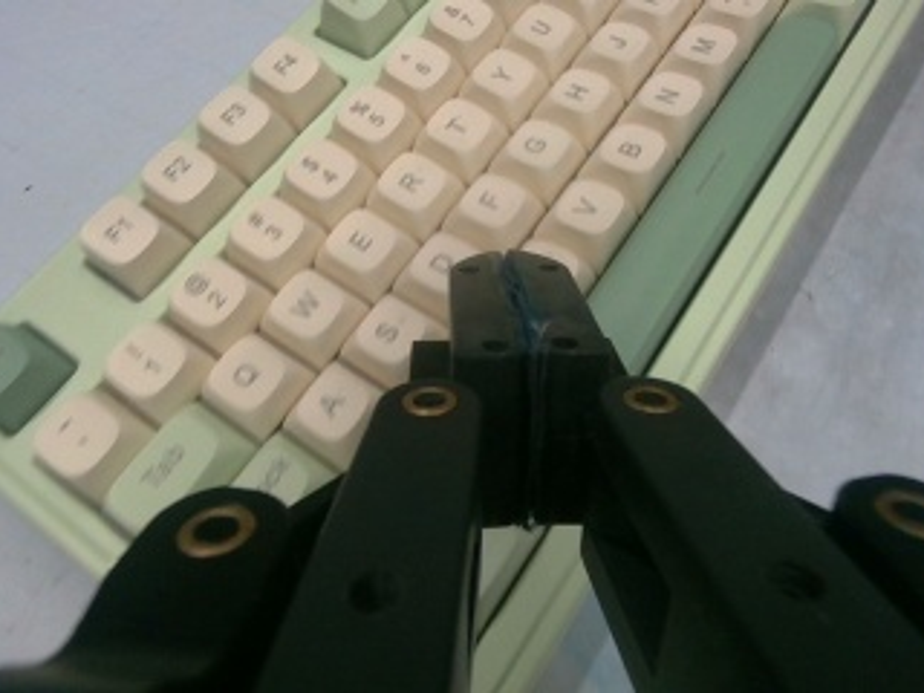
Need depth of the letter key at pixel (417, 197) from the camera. Around 6 in.
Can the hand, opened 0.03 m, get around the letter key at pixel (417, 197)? yes
